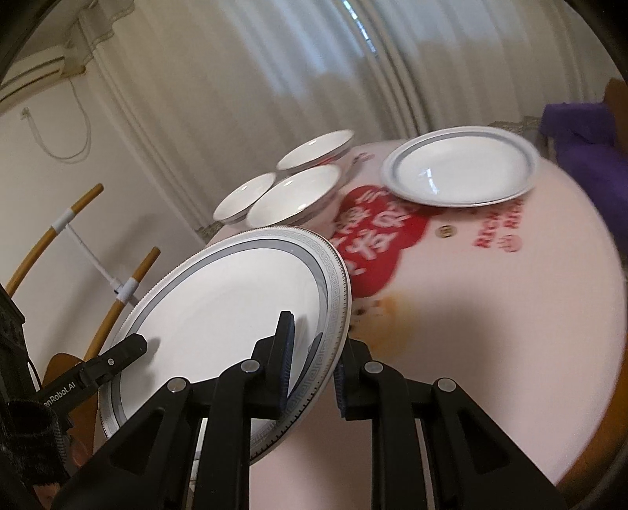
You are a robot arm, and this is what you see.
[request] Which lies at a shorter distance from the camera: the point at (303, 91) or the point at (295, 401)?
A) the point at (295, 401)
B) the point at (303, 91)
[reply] A
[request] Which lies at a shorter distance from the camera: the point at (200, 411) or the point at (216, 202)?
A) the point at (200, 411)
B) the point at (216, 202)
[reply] A
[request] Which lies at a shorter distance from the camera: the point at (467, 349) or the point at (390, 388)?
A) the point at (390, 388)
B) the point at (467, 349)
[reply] A
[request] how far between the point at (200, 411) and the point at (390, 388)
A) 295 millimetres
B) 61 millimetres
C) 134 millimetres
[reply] B
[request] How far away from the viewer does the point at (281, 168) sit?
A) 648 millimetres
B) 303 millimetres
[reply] B
